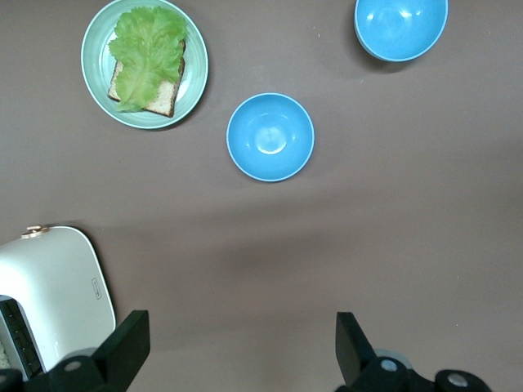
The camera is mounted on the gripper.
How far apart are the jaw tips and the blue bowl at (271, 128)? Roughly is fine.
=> ~40 cm.
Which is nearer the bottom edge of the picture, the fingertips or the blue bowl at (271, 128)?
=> The fingertips.
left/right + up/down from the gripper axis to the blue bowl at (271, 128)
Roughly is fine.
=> 2 cm right, 15 cm up.
